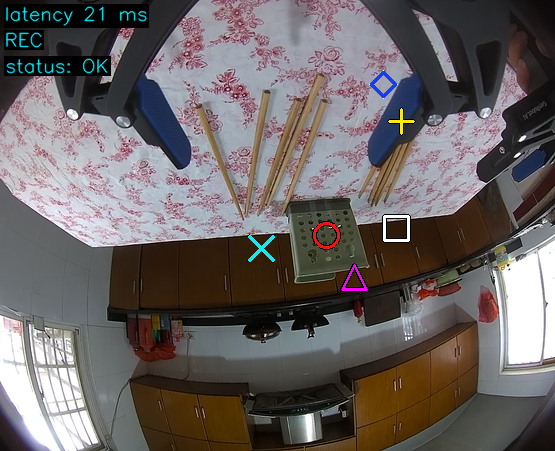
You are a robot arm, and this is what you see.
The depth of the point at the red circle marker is 1.2 ft.
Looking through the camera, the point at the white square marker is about 5.3 ft away.
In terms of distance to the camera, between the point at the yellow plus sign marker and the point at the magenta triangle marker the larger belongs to the point at the magenta triangle marker.
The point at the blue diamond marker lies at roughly 0.6 ft from the camera.
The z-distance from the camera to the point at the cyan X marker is 5.1 ft.
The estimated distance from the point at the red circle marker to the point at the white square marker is 5.1 ft.
